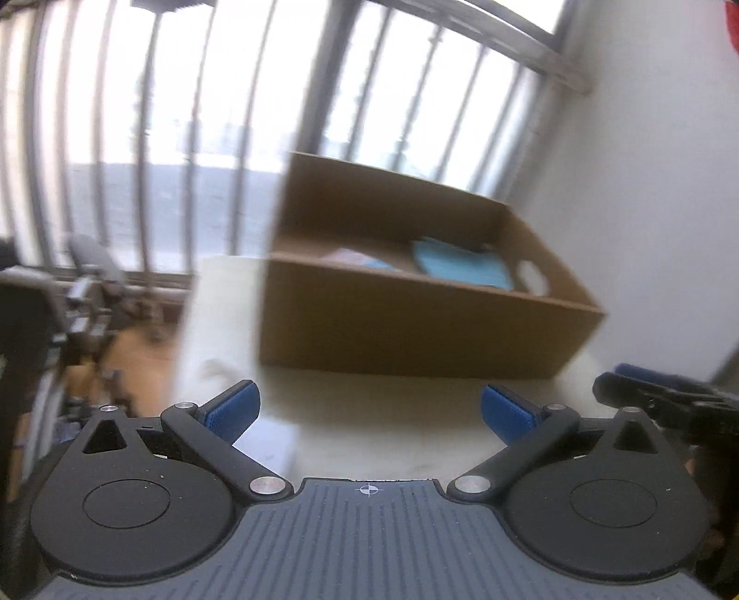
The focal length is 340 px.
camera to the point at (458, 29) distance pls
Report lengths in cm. around 55.4 centimetres
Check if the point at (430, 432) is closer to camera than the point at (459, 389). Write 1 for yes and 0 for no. 1
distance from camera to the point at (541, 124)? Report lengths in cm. around 70.8 centimetres
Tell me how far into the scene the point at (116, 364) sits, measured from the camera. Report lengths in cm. around 66.9 centimetres
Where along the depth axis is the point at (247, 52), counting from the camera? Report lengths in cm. around 52.8 centimetres
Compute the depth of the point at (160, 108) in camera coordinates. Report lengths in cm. around 54.5 centimetres
